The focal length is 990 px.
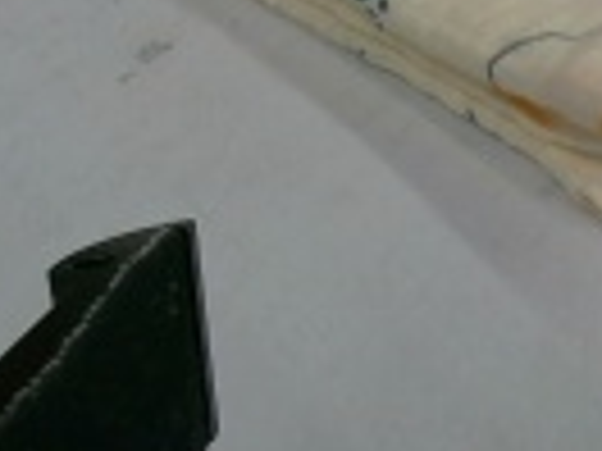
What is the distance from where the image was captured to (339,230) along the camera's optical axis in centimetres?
19.9

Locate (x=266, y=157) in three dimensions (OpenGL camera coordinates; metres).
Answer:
(-0.006, 0.015, -0.218)

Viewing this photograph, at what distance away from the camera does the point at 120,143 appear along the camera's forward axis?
0.769 ft

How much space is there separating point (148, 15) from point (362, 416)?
5.25 inches

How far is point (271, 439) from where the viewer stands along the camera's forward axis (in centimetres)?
17.5

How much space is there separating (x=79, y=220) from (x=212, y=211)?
30 mm

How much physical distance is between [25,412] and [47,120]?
0.595ft

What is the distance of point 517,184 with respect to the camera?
0.192 m

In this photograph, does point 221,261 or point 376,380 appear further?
point 221,261

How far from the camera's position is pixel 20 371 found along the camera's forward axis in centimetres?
7.8

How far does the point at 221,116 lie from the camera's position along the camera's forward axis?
0.756 feet

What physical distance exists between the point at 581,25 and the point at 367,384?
7.6 cm

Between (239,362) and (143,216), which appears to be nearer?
(239,362)

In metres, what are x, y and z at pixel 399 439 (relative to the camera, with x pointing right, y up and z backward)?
(0.017, -0.036, -0.167)

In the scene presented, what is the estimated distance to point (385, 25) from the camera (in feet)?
0.675

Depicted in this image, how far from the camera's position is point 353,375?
17.7 cm

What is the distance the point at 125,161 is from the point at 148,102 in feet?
0.059

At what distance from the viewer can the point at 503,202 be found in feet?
0.625

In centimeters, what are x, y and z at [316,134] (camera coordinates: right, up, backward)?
(0.4, 2.0, -21.8)

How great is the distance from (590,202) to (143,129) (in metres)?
0.105
